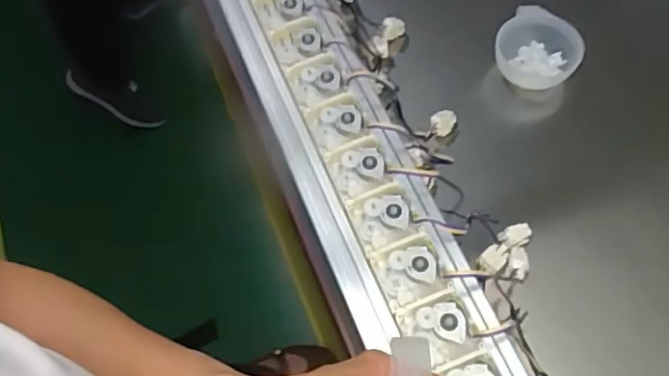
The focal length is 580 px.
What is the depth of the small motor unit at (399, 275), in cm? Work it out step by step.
Edges: (380, 282), (436, 259)
Real size ≈ 4.9 cm
Size in the image = √((436 − 380)² + (282 − 259)²) = 61 px
Distance = focal length × real size / size in the image = 580 × 4.9 / 61 = 46.6 cm
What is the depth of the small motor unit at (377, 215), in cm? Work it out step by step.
Edges: (354, 227), (408, 205)
Real size ≈ 4.9 cm
Size in the image = √((408 − 354)² + (227 − 205)²) = 58 px
Distance = focal length × real size / size in the image = 580 × 4.9 / 58 = 49.0 cm
